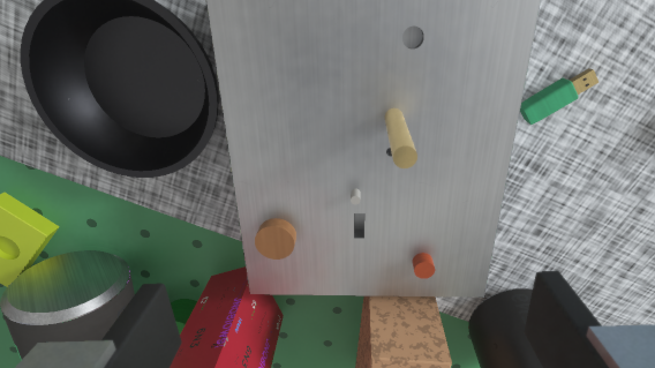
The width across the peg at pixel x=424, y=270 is 1 cm.
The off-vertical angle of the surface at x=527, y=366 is 0 degrees.
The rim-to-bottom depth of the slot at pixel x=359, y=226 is 1 cm.
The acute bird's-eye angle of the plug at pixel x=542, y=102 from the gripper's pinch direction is 33 degrees.
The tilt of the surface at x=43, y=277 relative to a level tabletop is 90 degrees.
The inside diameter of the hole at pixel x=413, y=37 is 1 cm.
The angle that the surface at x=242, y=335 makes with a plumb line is 0 degrees.
